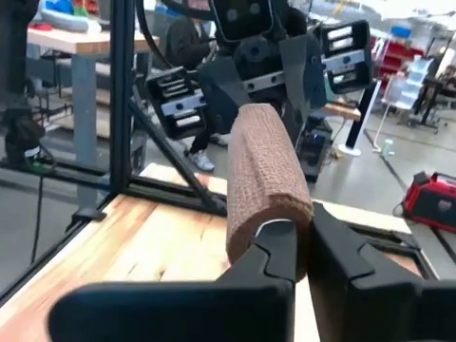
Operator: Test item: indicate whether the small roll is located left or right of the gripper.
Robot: left
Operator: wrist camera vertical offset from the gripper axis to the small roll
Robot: 1.5 cm up
